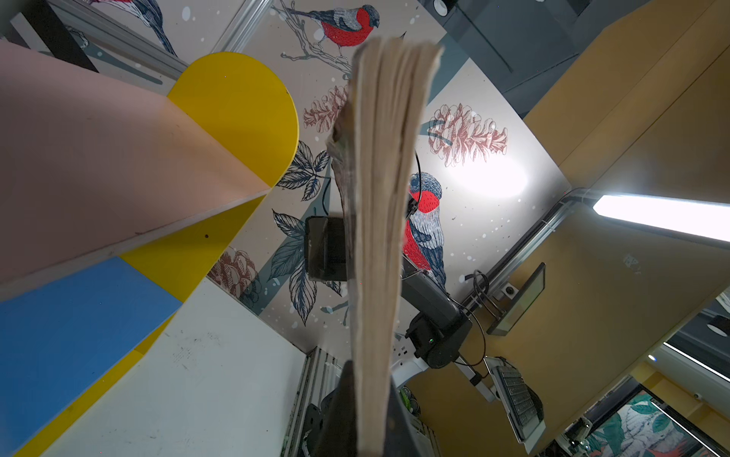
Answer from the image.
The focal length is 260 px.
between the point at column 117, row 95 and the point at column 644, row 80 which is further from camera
The point at column 644, row 80 lies farther out.
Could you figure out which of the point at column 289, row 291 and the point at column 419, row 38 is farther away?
The point at column 289, row 291 is further.
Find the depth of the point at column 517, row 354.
Roughly 97.9 cm.
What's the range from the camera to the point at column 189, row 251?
I'd estimate 44.8 cm.
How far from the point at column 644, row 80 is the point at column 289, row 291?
That's roughly 136.5 cm.
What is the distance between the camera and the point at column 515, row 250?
82.5 cm or so.
